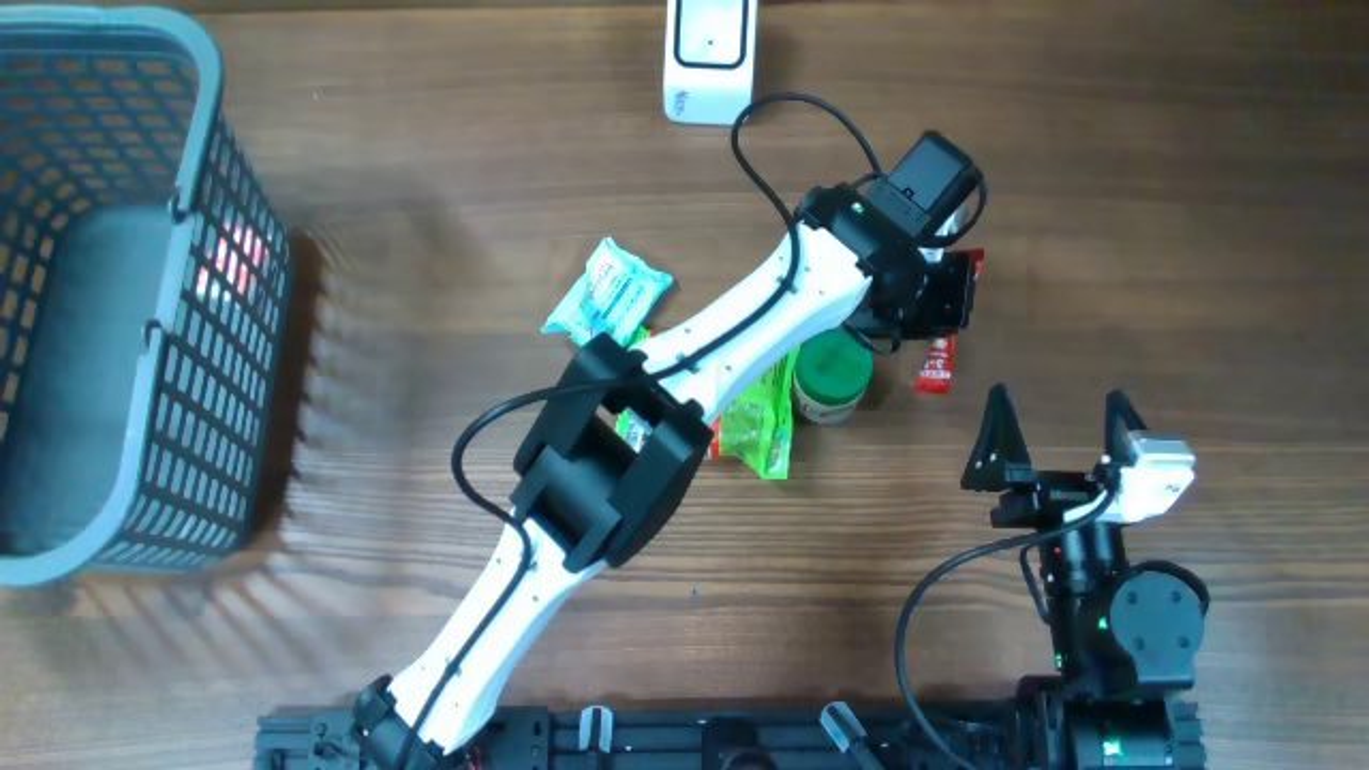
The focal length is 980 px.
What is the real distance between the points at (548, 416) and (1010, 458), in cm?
32.5
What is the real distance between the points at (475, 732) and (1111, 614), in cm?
43.8
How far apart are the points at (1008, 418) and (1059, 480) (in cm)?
5.6
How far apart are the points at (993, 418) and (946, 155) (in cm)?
19.6
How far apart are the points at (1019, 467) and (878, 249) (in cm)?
18.2
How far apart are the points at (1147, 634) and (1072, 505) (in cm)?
11.2
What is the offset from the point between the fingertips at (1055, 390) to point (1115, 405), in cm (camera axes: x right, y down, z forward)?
4.7, 1.1, 0.4
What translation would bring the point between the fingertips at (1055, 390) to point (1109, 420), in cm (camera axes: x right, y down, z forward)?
4.5, 2.3, 1.1
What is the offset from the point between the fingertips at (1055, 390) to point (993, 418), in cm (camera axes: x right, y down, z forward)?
-5.1, 2.1, -1.1
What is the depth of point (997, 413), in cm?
71.5
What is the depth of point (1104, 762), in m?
0.623
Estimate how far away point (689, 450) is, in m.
0.531
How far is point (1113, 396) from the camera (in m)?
0.746
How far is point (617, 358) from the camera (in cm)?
55.2
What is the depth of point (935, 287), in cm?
78.3
